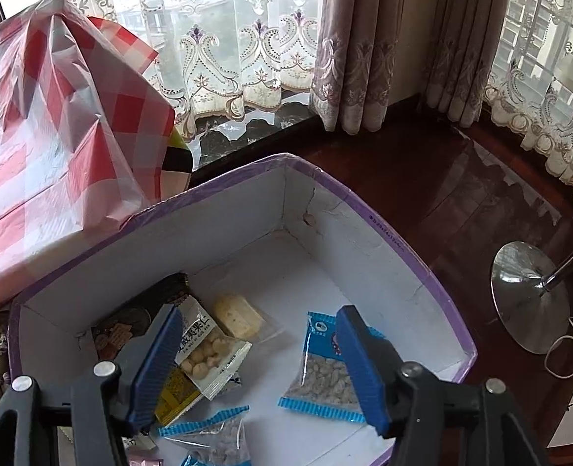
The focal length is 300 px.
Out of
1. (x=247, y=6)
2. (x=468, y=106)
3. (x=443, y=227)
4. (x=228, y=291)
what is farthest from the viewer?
(x=468, y=106)

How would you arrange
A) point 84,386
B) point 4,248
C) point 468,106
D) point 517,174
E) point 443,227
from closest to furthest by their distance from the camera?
point 84,386
point 4,248
point 443,227
point 468,106
point 517,174

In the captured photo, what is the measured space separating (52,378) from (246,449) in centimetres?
18.4

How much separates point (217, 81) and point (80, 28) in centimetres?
70.3

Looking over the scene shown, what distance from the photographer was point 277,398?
0.251m

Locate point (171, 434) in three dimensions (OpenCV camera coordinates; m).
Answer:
(-0.093, 0.171, 0.202)

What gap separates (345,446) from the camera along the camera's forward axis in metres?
0.225

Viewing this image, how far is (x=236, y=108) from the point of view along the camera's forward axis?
0.990 m

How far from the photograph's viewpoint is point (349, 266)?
0.292m

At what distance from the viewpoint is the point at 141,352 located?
0.080 m

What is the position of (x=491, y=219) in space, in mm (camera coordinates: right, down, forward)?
(893, -57, 1101)

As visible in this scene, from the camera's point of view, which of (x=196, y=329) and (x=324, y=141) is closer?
(x=196, y=329)

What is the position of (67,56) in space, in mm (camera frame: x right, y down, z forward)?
(-224, -187, 215)

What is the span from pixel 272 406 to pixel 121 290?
18.8 cm

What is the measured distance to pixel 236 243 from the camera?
1.095 ft

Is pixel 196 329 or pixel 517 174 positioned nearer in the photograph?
pixel 196 329

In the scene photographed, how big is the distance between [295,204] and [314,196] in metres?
0.035

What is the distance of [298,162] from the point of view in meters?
0.269

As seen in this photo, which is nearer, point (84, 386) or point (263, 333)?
point (84, 386)

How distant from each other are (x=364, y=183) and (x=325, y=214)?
0.899m

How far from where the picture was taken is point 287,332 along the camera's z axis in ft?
0.952

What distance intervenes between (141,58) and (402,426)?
0.815 metres

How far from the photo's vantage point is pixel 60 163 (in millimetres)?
225
